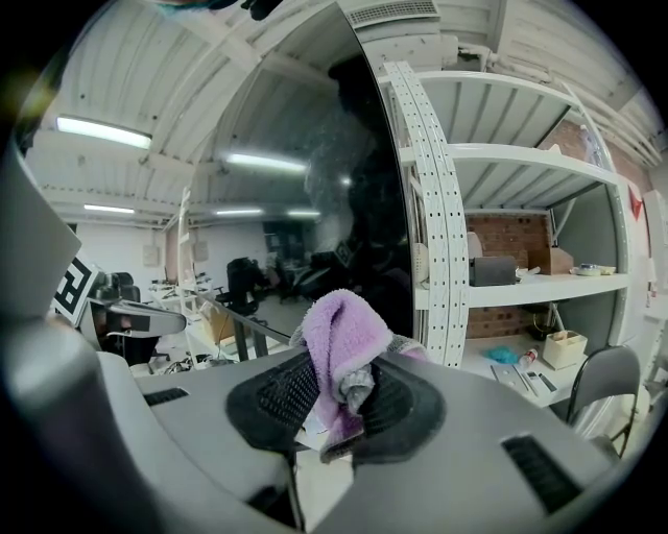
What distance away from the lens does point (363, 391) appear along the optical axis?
0.244 ft

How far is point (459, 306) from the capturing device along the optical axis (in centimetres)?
36.6

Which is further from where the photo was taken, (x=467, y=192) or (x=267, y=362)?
(x=467, y=192)

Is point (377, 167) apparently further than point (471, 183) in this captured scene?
No

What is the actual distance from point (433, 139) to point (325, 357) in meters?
0.62

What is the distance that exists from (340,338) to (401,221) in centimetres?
8.7

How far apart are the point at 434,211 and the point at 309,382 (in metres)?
0.47

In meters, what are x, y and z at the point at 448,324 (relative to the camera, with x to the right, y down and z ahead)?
(0.312, 0.163, 0.379)

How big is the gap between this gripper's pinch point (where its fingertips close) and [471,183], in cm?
81.8

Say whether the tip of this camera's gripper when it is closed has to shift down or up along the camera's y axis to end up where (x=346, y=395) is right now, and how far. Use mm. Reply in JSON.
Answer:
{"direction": "down", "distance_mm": 23}

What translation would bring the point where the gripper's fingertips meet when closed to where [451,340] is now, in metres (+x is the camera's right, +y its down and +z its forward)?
(0.335, 0.158, 0.267)

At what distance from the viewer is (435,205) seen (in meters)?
0.38

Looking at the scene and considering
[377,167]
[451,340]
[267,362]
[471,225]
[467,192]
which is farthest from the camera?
[471,225]

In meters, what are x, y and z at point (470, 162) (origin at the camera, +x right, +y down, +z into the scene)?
(0.420, -0.335, 0.355)

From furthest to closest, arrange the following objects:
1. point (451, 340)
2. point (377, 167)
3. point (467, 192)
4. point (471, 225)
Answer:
point (471, 225) → point (467, 192) → point (451, 340) → point (377, 167)

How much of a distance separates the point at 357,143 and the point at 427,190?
38.0 centimetres

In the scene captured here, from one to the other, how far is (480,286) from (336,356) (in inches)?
19.28

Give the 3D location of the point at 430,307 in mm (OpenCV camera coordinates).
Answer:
(258, 110, 396)

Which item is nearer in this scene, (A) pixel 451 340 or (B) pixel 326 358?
(B) pixel 326 358

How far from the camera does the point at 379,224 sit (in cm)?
11.4

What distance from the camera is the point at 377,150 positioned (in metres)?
0.10

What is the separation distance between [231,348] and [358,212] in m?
1.23

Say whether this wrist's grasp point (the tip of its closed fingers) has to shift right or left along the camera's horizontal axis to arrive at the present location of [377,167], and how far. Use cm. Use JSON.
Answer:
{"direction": "right", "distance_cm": 3.7}

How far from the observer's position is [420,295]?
41.2 cm

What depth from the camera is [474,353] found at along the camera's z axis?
668 millimetres

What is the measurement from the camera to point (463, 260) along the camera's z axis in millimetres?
361

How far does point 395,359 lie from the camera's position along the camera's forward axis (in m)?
0.08
